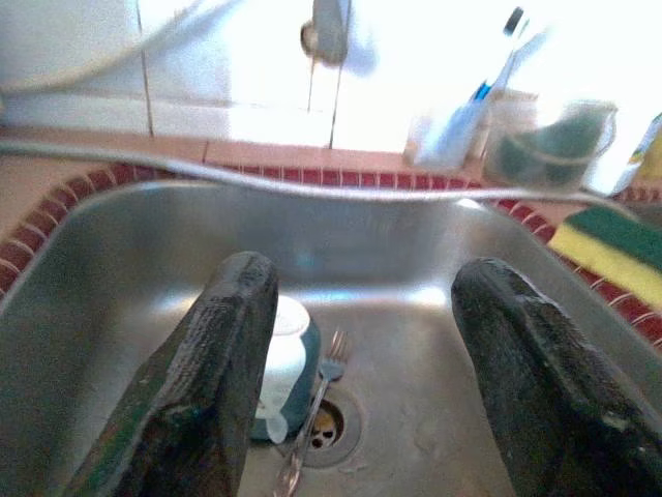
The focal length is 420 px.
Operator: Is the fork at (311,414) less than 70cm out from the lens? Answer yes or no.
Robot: yes
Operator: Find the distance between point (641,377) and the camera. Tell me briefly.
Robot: Roughly 27.3cm from the viewpoint.
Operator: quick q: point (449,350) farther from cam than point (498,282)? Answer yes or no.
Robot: yes
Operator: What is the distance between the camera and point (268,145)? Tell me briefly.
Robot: Estimated at 44.3cm.
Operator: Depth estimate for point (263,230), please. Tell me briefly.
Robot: 40.3cm, roughly.
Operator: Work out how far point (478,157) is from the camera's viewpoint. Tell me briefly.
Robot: About 43.9cm from the camera.
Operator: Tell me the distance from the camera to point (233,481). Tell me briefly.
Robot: Estimated at 6.9cm.
